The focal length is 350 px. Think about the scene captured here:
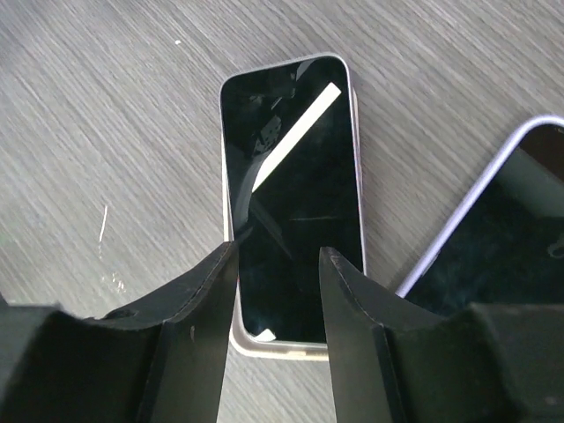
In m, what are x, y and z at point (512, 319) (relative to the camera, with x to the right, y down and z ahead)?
(0.022, 0.011, 0.033)

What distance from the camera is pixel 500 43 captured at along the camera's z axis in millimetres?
170

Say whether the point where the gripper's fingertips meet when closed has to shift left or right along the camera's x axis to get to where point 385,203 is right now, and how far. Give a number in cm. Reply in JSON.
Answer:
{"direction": "right", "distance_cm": 5.7}

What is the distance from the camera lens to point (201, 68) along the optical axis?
8.15 inches

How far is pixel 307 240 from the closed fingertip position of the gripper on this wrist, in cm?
3.2

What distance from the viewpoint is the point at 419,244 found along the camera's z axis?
0.18m

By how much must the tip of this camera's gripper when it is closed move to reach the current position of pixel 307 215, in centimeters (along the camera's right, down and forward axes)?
(1.5, -1.6, 2.7)

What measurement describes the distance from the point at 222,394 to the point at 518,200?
194 mm

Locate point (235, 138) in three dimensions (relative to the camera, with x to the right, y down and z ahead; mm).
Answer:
(-25, -39, 185)

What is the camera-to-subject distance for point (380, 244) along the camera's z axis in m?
0.18

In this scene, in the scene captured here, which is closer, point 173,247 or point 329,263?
point 329,263

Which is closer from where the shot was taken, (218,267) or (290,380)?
(218,267)

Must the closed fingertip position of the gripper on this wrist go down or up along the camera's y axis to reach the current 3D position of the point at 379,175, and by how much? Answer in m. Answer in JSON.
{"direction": "up", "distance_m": 0.037}

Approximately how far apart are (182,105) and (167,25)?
0.05 meters

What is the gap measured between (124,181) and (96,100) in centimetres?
5.8

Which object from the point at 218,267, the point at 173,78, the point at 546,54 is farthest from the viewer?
the point at 173,78

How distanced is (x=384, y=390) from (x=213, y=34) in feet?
0.68

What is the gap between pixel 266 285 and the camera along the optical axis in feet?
0.61

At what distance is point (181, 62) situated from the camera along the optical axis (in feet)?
0.69

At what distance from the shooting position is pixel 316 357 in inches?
7.31

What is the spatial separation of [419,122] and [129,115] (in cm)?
17.4

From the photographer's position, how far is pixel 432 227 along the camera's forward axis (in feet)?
0.59

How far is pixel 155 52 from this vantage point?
214 millimetres

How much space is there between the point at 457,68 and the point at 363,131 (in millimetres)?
56

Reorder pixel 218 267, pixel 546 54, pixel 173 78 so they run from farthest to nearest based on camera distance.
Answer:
pixel 173 78
pixel 546 54
pixel 218 267

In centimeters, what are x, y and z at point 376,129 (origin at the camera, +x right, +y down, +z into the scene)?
(5.0, -4.4, 18.5)

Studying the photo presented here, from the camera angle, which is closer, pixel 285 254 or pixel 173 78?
pixel 285 254
